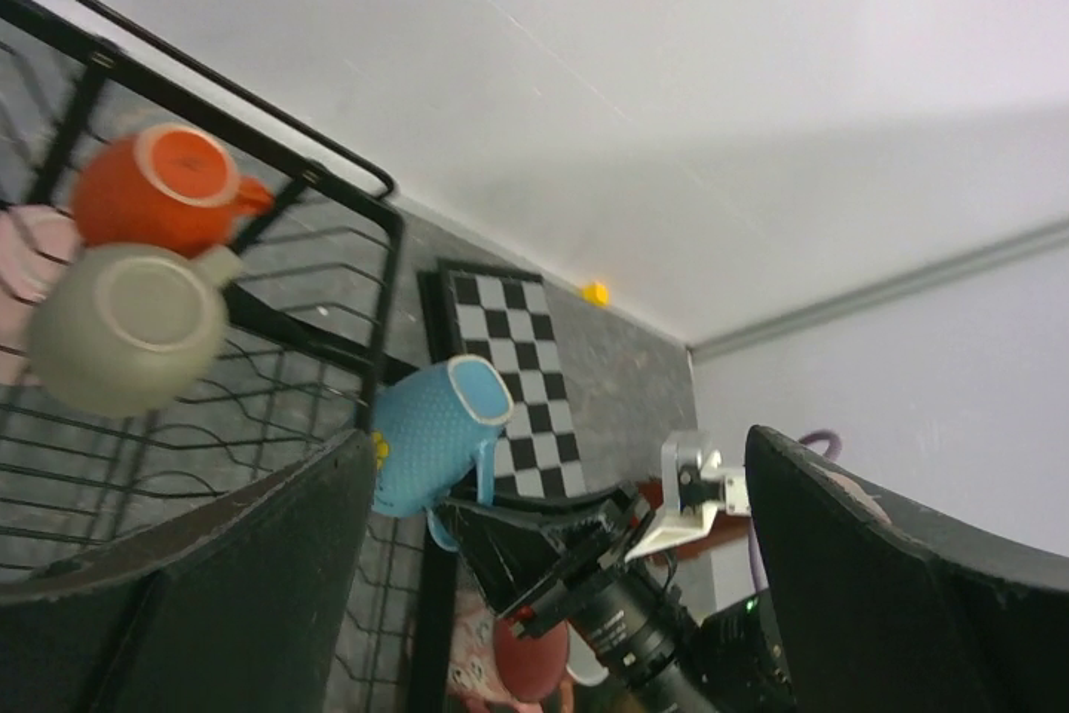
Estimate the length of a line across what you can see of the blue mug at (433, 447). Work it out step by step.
True size ≈ 10.4 cm
Edges: (420, 509), (455, 356)
Size in pixels = sqrt((455 - 420)^2 + (509 - 356)^2) = 157 px
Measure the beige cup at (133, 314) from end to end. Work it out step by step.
True size ≈ 6.9 cm
Edges: (130, 414), (136, 243)
Size in pixels = sqrt((136 - 130)^2 + (414 - 243)^2) = 171 px
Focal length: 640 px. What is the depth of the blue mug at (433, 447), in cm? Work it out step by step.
Depth = focal length * true size / size in pixels = 640 * 10.4 / 157 = 42.4 cm
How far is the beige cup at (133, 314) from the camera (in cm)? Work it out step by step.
Depth = focal length * true size / size in pixels = 640 * 6.9 / 171 = 25.8 cm
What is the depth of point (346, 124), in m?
0.620
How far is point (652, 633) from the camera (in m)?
0.361
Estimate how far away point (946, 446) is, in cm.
81.7
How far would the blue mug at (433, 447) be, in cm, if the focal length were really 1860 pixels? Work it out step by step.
Depth = focal length * true size / size in pixels = 1860 * 10.4 / 157 = 123.2 cm
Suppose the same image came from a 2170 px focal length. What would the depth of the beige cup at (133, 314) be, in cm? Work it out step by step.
Depth = focal length * true size / size in pixels = 2170 * 6.9 / 171 = 87.6 cm
